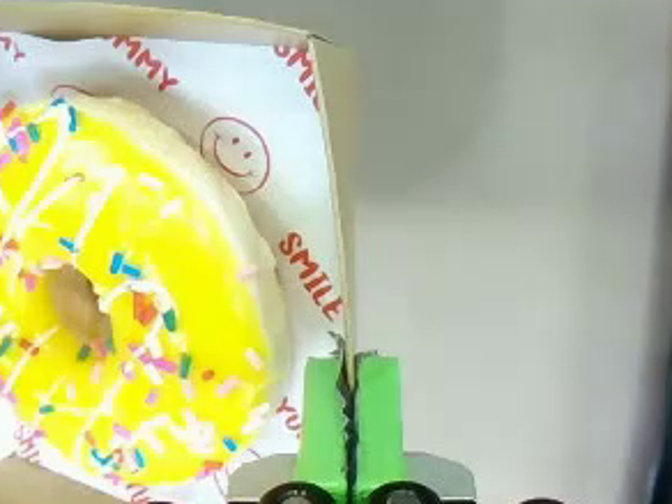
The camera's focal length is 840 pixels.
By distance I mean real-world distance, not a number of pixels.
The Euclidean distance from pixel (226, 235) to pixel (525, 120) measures 19.1 cm.
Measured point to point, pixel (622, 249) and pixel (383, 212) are 10.1 cm apart.
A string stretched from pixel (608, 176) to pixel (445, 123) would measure 6.9 cm.
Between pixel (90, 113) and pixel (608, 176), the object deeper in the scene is pixel (608, 176).
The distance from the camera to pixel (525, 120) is 31.5 cm.
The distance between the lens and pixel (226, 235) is 15.5 cm.
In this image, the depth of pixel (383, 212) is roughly 34.3 cm.
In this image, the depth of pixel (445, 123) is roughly 32.0 cm.
